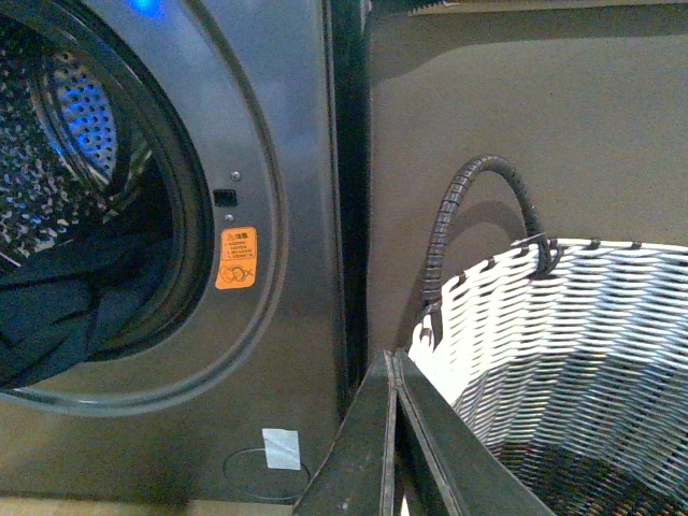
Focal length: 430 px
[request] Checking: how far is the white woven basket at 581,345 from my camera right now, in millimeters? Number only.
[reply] 398
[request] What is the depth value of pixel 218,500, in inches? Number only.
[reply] 22.6
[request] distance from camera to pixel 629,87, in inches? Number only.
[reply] 11.3
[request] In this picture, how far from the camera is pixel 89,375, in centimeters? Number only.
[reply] 47.0
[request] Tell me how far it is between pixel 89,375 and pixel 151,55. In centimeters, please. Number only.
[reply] 35.6
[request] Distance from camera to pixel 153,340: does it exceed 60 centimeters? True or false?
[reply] false
